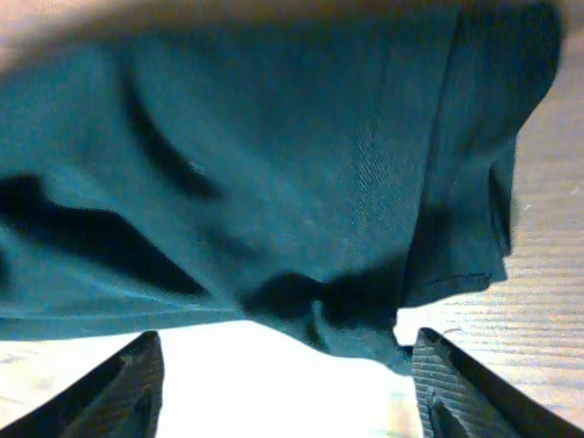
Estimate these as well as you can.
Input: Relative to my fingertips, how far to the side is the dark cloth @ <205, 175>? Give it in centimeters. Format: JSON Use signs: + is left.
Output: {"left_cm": 2.8}
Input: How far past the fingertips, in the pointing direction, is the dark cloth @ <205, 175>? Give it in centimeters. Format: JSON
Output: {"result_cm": 5.6}
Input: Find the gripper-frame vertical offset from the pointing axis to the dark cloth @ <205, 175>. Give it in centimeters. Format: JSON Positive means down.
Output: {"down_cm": -2.8}
